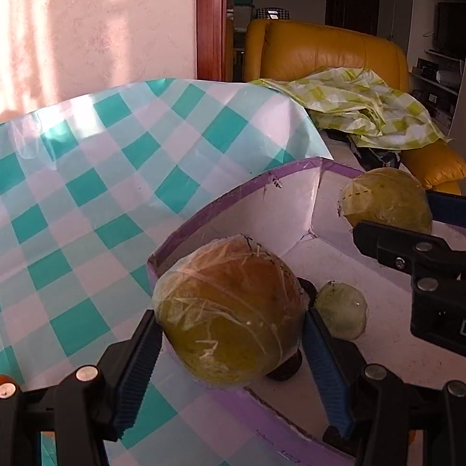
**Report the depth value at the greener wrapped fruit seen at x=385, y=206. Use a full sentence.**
The distance between the lens and the greener wrapped fruit seen at x=385, y=206 is 13.4 centimeters.

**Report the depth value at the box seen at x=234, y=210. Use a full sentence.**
The distance between the lens and the box seen at x=234, y=210 is 26.5 centimeters.

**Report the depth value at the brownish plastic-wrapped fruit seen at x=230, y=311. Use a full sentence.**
The distance between the lens and the brownish plastic-wrapped fruit seen at x=230, y=311 is 9.6 centimeters.

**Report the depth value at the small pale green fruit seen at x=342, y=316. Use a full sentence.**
The distance between the lens and the small pale green fruit seen at x=342, y=316 is 25.3 centimeters.

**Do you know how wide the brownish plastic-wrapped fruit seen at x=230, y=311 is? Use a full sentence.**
In reality, the brownish plastic-wrapped fruit seen at x=230, y=311 is 5.4 centimeters wide.

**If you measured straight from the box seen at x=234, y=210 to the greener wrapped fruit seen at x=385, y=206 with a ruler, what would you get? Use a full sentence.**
Taking depth into account, the box seen at x=234, y=210 and the greener wrapped fruit seen at x=385, y=206 are 15.1 centimeters apart.

